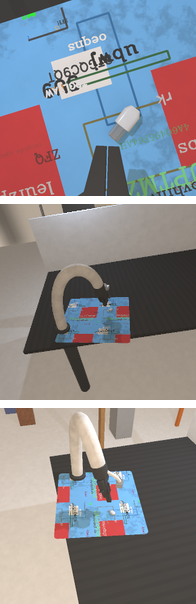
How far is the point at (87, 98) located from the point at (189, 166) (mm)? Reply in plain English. Measured point to point, the point at (87, 98) and the point at (189, 166) are 130 mm apart.
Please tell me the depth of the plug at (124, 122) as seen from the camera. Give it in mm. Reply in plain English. From where the picture was taken, the plug at (124, 122) is about 146 mm away.
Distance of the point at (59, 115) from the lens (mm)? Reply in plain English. In camera coordinates, the point at (59, 115) has a depth of 164 mm.
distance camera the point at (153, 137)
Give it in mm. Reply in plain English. The range from the camera to the point at (153, 137) is 156 mm.
